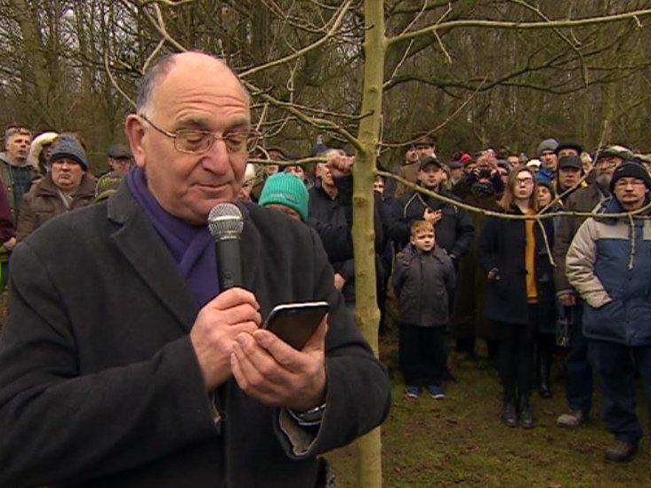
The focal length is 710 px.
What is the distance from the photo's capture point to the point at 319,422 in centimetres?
152

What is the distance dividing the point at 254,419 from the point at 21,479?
1.63 ft

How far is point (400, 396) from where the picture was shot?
635 centimetres

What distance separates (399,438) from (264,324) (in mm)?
4380

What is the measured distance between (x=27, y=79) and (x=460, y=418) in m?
7.11

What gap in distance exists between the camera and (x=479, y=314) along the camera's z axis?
6538 mm

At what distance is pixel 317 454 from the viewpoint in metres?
1.58

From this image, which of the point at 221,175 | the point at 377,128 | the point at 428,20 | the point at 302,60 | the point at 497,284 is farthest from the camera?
the point at 428,20

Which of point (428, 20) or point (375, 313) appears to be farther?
point (428, 20)

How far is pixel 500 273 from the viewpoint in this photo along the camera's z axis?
18.8ft

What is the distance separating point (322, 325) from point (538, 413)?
5.02 meters

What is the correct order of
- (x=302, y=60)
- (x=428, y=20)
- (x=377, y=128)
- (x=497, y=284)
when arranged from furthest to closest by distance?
(x=428, y=20), (x=302, y=60), (x=497, y=284), (x=377, y=128)

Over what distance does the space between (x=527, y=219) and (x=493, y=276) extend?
3.15 meters

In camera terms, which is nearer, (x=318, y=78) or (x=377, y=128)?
(x=377, y=128)

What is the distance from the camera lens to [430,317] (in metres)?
6.17

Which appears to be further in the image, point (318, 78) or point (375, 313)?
point (318, 78)

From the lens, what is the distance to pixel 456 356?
744 centimetres

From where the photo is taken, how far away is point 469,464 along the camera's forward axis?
5.00 meters

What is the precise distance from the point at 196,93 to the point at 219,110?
0.06m

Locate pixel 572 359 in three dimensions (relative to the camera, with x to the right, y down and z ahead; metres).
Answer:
(1.97, 0.93, 5.77)

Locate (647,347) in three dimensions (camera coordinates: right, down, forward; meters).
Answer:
(2.13, 0.68, 4.78)

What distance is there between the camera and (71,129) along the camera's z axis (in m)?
9.50

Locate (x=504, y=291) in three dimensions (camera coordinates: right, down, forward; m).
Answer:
(1.41, 0.37, 5.65)
